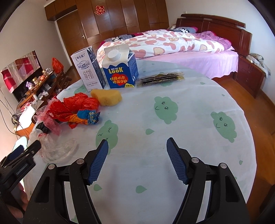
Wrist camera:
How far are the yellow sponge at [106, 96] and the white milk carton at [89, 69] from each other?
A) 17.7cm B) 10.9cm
B

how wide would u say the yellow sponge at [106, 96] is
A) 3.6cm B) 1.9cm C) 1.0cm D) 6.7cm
A

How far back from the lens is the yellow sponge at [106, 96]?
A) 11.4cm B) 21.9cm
B

